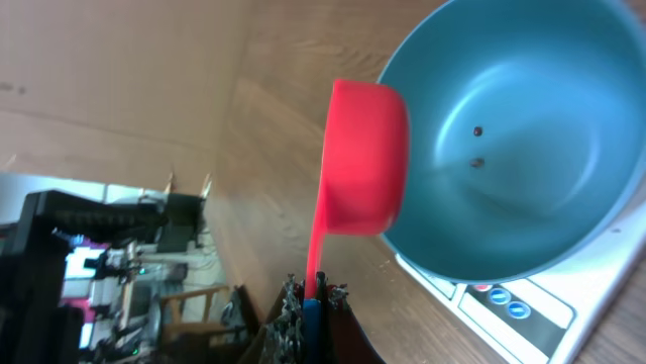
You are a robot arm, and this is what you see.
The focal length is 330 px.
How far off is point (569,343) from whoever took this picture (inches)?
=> roughly 7.7 in
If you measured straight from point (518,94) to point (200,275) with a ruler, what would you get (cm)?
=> roughly 343.3 cm
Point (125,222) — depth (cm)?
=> roughly 24.0 cm
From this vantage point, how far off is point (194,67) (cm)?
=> roughly 83.1 cm
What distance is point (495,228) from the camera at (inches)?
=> roughly 8.8 in
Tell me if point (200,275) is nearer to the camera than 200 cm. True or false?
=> false
